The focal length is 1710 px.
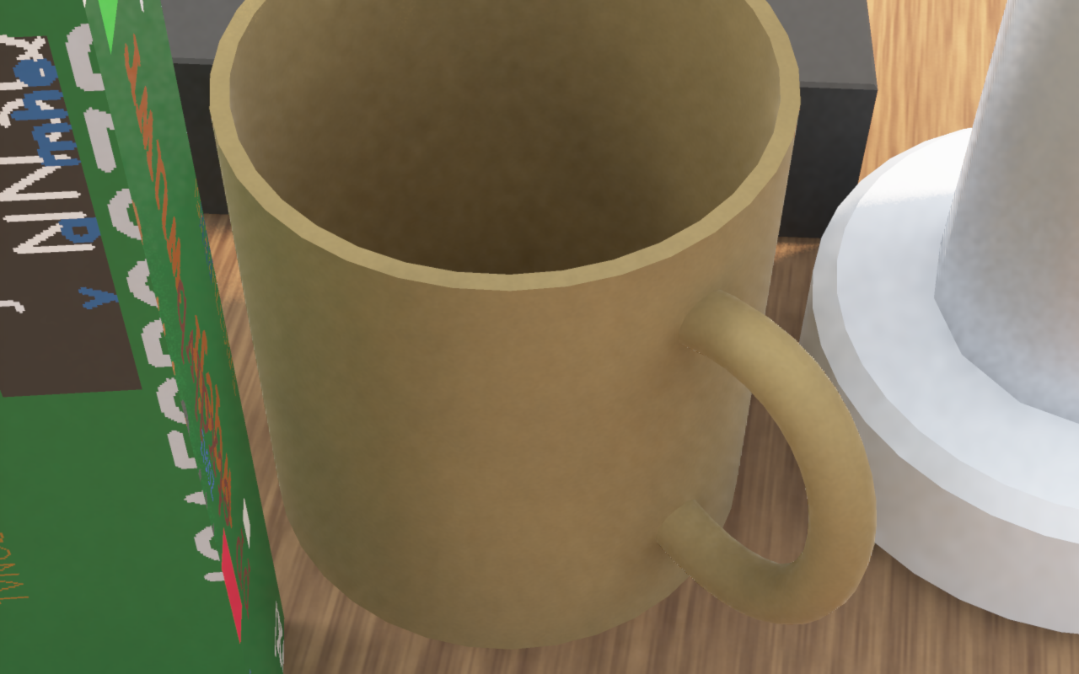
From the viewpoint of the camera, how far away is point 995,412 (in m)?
0.298

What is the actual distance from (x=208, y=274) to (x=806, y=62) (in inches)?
6.12

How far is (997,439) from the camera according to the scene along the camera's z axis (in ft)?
0.965

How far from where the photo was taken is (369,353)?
0.250m

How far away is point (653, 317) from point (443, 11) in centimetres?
8.7

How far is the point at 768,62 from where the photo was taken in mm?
270

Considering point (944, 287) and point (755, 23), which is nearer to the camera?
point (755, 23)

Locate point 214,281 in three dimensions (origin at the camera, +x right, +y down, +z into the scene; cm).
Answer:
(-4.5, -0.8, 23.7)

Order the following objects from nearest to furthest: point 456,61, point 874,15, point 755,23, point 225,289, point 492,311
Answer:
point 492,311
point 755,23
point 456,61
point 225,289
point 874,15

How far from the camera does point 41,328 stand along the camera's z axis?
0.189m

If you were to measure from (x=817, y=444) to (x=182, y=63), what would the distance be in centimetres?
16.5

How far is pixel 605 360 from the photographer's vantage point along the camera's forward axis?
0.248 metres

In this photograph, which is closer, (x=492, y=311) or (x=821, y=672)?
(x=492, y=311)

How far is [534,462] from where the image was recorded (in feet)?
0.864

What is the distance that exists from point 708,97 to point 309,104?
69mm

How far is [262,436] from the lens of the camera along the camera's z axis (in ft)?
1.104

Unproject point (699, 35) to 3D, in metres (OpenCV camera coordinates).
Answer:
(0.027, -0.051, 0.290)

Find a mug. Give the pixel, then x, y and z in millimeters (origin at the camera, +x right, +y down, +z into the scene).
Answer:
(538, 385), at (0, 7, 249)
